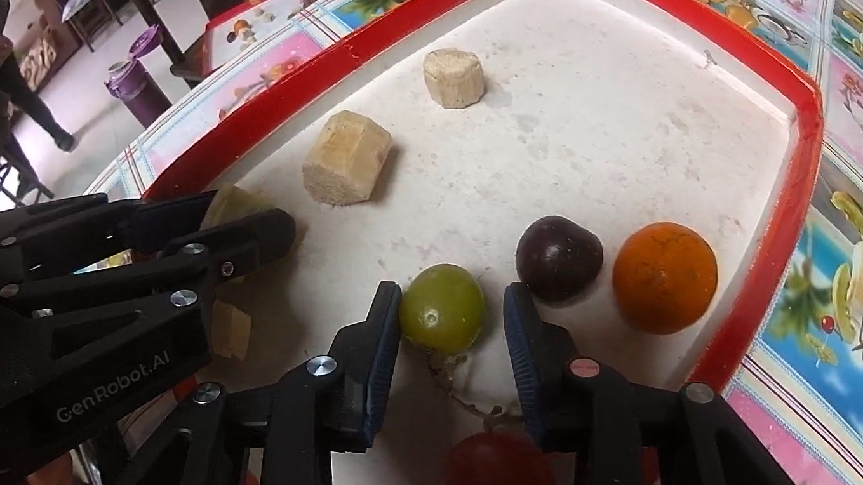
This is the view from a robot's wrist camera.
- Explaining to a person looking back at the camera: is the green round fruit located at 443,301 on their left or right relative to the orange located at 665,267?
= right
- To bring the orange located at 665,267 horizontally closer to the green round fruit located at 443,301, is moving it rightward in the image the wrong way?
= yes
